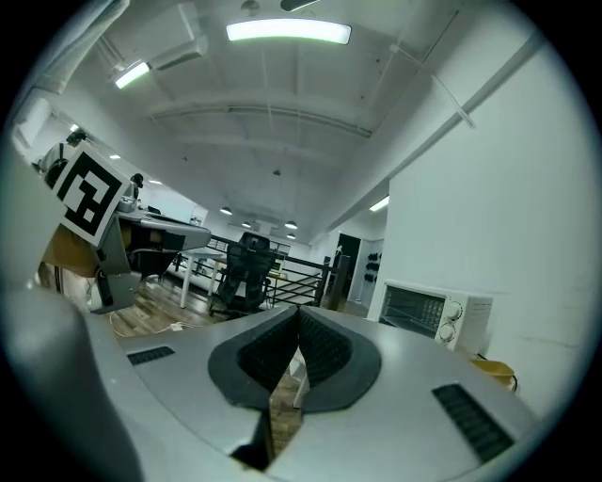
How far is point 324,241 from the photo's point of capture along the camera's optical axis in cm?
452.0

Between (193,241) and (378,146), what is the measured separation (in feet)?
7.915

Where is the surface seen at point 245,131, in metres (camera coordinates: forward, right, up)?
(2.526, -1.194, 2.254)

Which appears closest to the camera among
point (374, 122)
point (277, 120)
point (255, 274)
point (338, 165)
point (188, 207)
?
point (255, 274)

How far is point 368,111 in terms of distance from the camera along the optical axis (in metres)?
1.648

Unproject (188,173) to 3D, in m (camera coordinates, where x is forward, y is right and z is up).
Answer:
(4.140, -4.083, 2.290)

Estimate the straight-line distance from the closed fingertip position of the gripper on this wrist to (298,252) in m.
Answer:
5.043

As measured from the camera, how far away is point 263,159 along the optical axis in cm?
330.6

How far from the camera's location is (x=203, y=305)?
1.646 m

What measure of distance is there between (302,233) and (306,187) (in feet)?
5.755

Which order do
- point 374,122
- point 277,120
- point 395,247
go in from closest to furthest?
point 395,247 → point 374,122 → point 277,120

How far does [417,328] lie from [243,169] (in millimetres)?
4642

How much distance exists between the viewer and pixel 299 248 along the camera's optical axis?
5.157 metres

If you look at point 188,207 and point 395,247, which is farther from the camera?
point 188,207

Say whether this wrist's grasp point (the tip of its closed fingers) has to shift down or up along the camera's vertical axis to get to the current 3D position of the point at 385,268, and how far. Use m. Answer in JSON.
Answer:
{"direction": "down", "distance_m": 0.241}

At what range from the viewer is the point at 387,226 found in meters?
1.319

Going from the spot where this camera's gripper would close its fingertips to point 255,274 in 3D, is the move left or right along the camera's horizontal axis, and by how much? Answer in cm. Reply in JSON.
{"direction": "left", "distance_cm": 48.6}

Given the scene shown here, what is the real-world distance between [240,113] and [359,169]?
2.439 meters

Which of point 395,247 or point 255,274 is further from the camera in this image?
point 255,274

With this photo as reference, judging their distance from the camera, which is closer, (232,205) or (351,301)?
(351,301)

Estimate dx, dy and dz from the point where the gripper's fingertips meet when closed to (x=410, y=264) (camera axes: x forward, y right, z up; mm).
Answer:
(782, 816, -149)

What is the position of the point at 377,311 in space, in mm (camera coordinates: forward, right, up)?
(607, 380, -369)

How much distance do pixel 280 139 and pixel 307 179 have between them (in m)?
1.374

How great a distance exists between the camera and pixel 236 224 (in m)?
5.084

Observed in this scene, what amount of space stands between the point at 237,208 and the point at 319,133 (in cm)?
431.9

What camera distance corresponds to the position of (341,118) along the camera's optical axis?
6.307ft

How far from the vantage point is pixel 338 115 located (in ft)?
6.205
